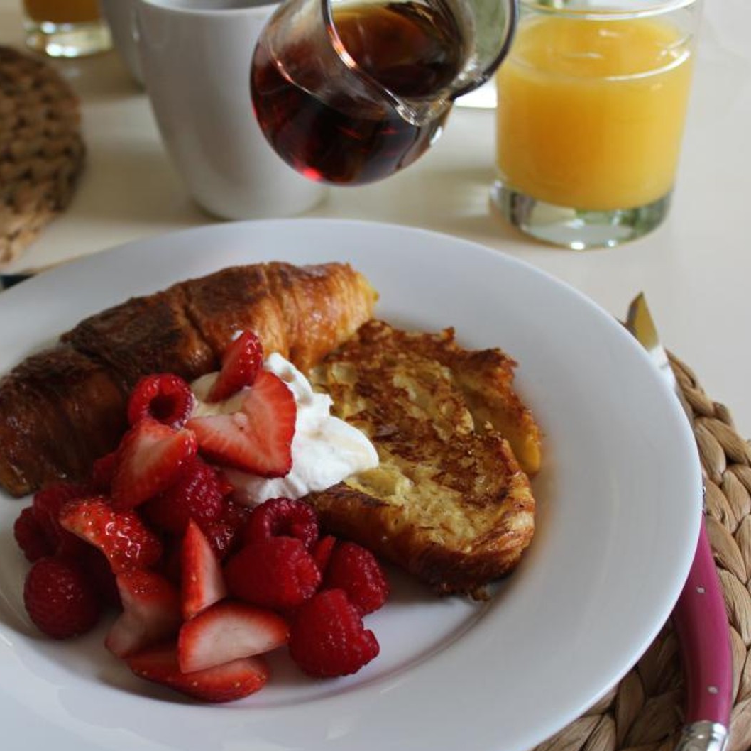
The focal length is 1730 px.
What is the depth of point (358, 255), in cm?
63.6
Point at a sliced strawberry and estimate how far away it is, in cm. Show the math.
Pixel: (201, 680)
Endpoints: (126, 663), (265, 684)
Size in pixels = √((265 − 126)² + (684 − 663)²) = 141 px
Physical size ≈ 3.9 cm
Distance = focal length × physical size / size in pixels = 1730 × 3.9 / 141 = 47.9 cm
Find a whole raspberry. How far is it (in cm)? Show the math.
Pixel: (272, 573)
Endpoints: (223, 573), (319, 573)
Size in pixels = 319 − 223 = 96 px
Physical size ≈ 2.7 cm
Distance = focal length × physical size / size in pixels = 1730 × 2.7 / 96 = 48.7 cm
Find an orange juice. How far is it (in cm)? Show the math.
Pixel: (593, 111)
Endpoints: (525, 193), (667, 21)
Size in pixels = √((667 − 525)² + (193 − 21)²) = 223 px
Physical size ≈ 8.5 cm
Distance = focal length × physical size / size in pixels = 1730 × 8.5 / 223 = 65.9 cm
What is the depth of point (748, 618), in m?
0.504
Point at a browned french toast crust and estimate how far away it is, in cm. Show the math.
Pixel: (423, 467)
Endpoints: (355, 337), (485, 583)
Size in pixels = √((485 − 355)² + (583 − 337)²) = 278 px
Physical size ≈ 8.8 cm
Distance = focal length × physical size / size in pixels = 1730 × 8.8 / 278 = 54.8 cm
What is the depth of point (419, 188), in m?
0.759
